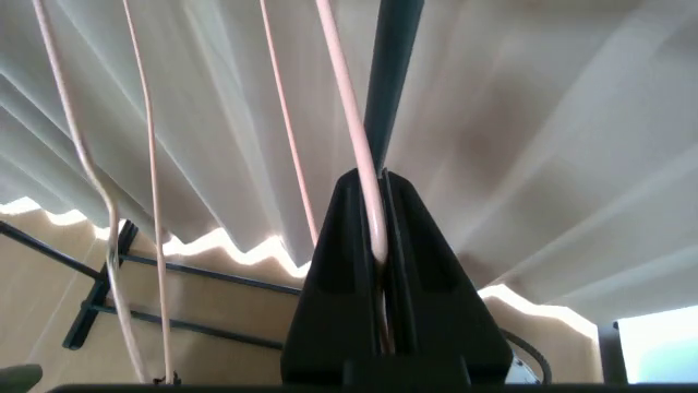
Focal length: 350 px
> Is the surface at [212, 73] more remote from the camera than the surface at [569, 310]?
No.
> Is the surface at [29, 34] more remote from the camera than the surface at [185, 310]?
No.
> Is the surface at [254, 188] more remote from the camera than the surface at [483, 19]?
Yes.
> i need the depth for the surface at [194, 341]
I need it in meters.
0.992
> How far apart are the surface at [29, 34] and the surface at [569, 310] in real space, point to point? I need it in meters.
1.397
> Give me the direct distance from the surface at [254, 188] to the surface at [194, 341]. I need it in meters.
0.547
